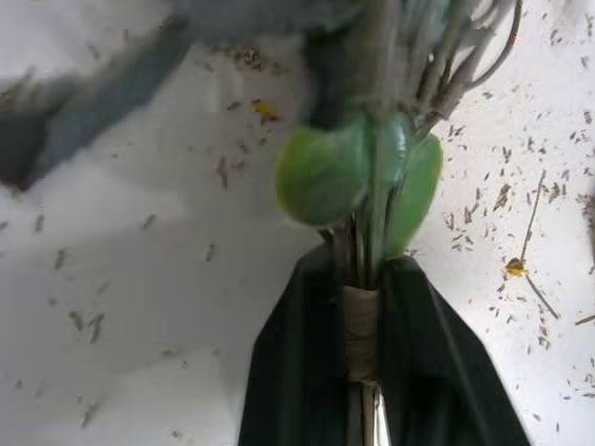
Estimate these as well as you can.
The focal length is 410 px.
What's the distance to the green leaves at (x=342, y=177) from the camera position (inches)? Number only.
3
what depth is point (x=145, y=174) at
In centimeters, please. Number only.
9
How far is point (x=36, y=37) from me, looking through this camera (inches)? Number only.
3
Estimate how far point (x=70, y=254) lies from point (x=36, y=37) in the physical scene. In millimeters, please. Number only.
42
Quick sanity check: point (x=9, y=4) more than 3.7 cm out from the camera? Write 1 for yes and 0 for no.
1
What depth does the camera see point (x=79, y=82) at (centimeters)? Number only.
8
